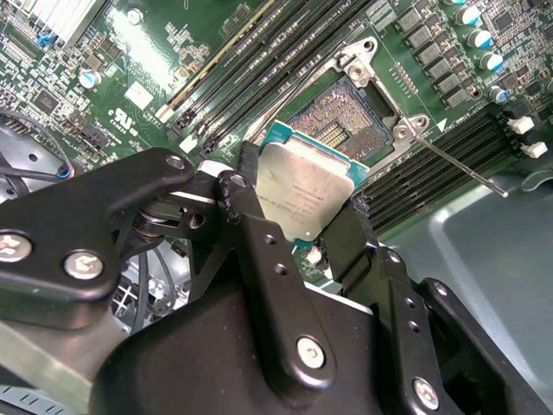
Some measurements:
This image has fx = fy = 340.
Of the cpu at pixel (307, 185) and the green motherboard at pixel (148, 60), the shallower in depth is the cpu.
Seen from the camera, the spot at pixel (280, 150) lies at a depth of 137 millimeters.
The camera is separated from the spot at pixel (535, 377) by 141 millimeters.
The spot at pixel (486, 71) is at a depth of 187 millimeters.
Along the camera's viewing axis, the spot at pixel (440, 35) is 177 millimeters out.
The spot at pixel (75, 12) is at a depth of 170 millimeters.
